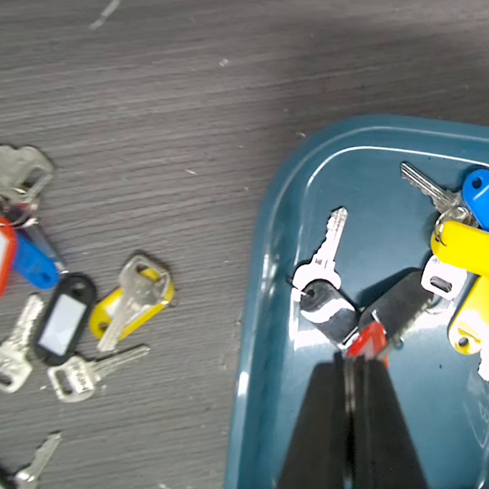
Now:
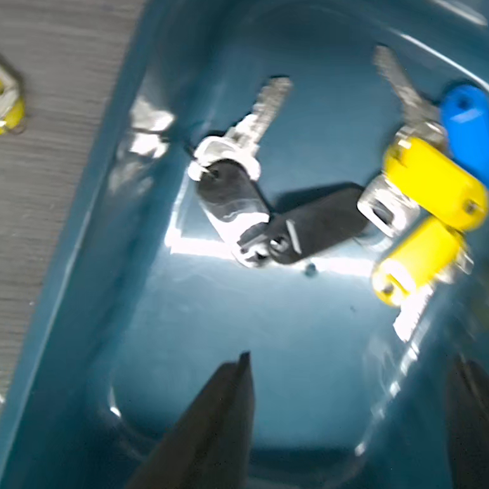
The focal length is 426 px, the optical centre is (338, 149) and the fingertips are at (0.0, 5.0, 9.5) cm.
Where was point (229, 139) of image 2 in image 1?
[314, 264]
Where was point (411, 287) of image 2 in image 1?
[481, 335]
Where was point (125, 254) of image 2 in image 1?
[264, 369]
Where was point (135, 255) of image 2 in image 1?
[270, 369]
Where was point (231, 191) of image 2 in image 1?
[324, 302]
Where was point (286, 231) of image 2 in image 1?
[372, 319]
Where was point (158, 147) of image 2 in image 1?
[271, 287]
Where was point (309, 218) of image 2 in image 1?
[386, 304]
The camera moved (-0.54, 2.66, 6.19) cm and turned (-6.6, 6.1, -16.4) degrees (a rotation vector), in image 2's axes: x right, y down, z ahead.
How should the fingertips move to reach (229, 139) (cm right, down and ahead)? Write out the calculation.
In image 1: (314, 264)
Lens distortion: small, but non-square pixels can throw off triangulation
Depth ≈ 17.2 cm
Right of the camera = (x - centre x) × depth / focal length = (229 - 338) × 17.2 / 426 = -4.4 cm
Down from the camera = (y - centre y) × depth / focal length = (139 - 149) × 17.2 / 426 = -0.4 cm
From the fingertips = (right, down, depth) - fingertips = (-4.4, -0.4, 17.2) - (0.0, 5.0, 9.5) = (-4.4, -5.4, 7.7) cm
Between the fingers? no
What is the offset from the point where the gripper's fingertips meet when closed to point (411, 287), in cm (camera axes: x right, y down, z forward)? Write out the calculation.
In image 1: (481, 335)
Lens distortion: small, but non-square pixels can throw off triangulation
Depth ≈ 19.6 cm
Right of the camera ≈ 3.4 cm
Down from the camera ≈ 5.9 cm
From the fingertips = (right, down, depth) - fingertips = (3.4, 5.9, 19.6) - (0.0, 5.0, 9.5) = (3.4, 0.9, 10.1) cm
Between the fingers? no
